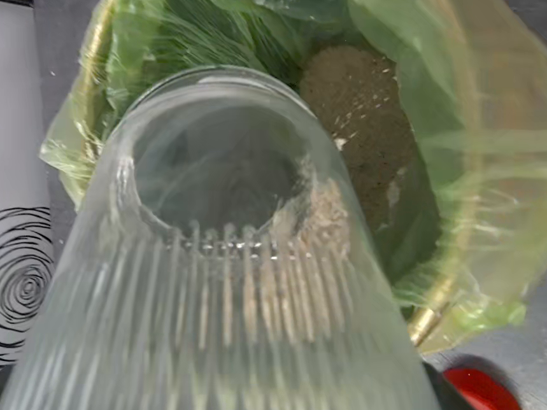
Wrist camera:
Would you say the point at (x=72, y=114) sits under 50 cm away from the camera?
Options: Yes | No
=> Yes
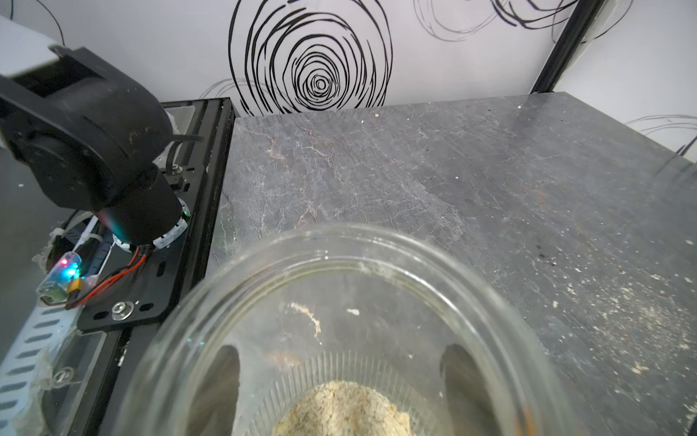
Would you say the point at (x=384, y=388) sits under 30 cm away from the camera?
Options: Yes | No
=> Yes
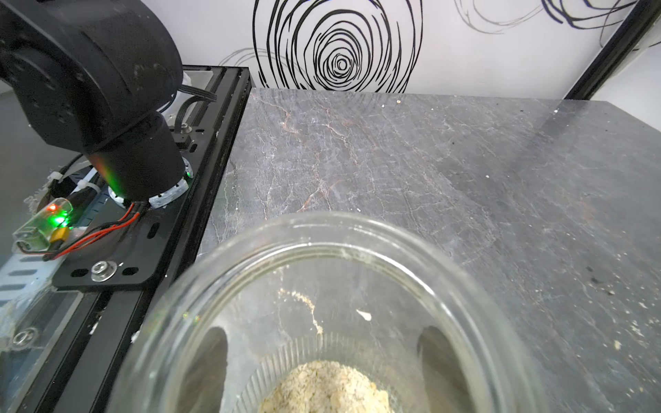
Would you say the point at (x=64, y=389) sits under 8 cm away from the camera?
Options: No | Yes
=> No
